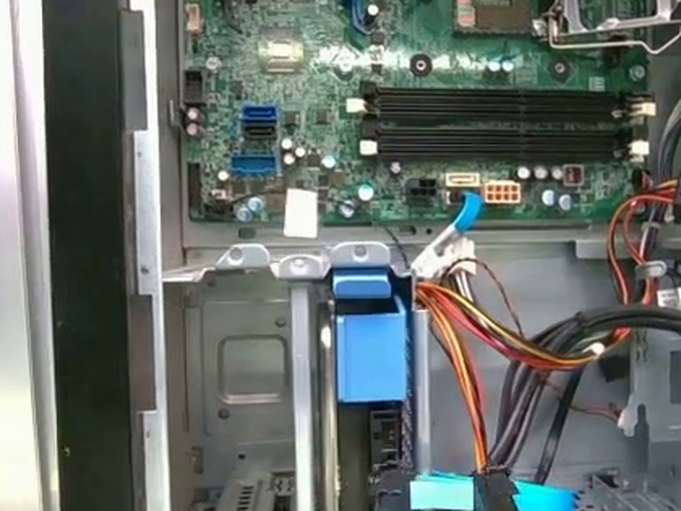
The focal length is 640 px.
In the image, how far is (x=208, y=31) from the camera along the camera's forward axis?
0.327 meters

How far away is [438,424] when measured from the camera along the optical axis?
1.136 feet

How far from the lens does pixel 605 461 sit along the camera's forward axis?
35.3 centimetres

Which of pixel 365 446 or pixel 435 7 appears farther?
pixel 435 7

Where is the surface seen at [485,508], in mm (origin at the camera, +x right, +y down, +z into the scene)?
(30, 53, 131)

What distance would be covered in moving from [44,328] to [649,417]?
308 millimetres

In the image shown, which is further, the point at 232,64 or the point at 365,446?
the point at 232,64

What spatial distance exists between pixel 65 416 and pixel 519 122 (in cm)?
25.5

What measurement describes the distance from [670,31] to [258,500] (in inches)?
12.31

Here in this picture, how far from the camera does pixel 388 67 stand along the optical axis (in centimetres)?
33.1

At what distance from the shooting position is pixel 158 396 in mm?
182

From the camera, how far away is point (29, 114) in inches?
13.43

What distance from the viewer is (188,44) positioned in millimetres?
326

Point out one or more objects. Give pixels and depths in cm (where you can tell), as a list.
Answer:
- grey metal cage (240, 356): 34.6 cm
- green board (411, 13): 33.1 cm
- disk (370, 344): 19.2 cm
- light blue flat cable (524, 493)

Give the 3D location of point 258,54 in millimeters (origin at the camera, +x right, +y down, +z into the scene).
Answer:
(-41, -101, 328)

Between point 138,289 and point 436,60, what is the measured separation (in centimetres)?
21.6

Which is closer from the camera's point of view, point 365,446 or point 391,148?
point 365,446

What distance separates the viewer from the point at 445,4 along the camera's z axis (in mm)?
332
